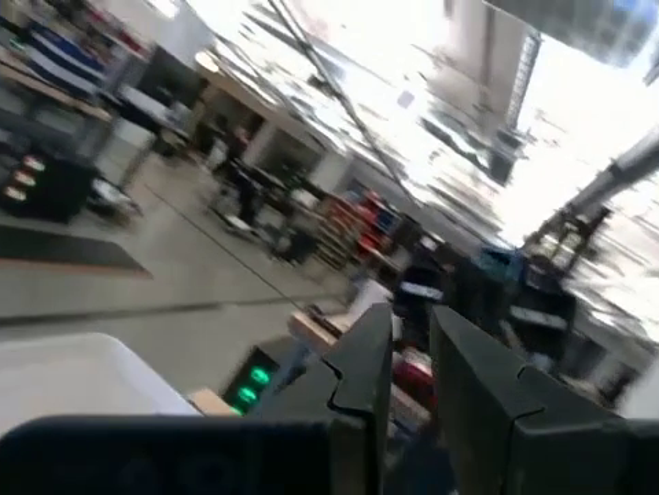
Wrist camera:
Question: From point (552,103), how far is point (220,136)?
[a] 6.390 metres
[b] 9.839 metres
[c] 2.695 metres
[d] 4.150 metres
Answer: [d]

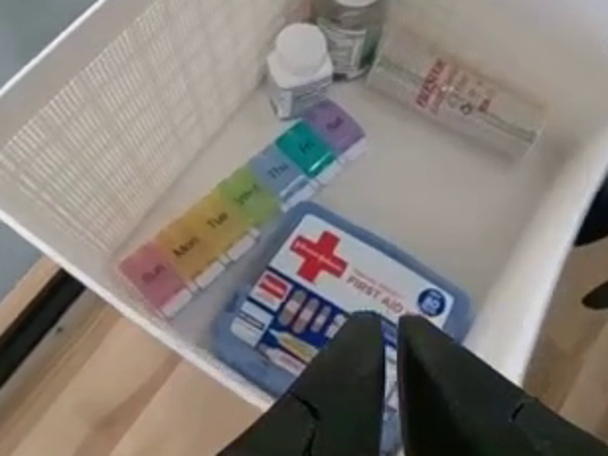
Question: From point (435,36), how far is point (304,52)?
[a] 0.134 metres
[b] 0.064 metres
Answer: [a]

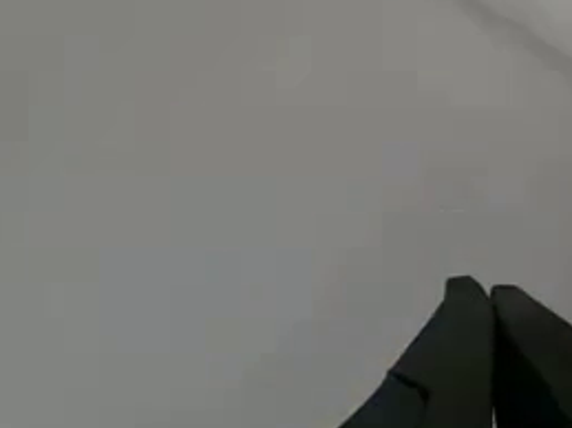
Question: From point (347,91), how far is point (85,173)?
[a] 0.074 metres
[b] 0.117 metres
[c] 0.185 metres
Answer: [a]

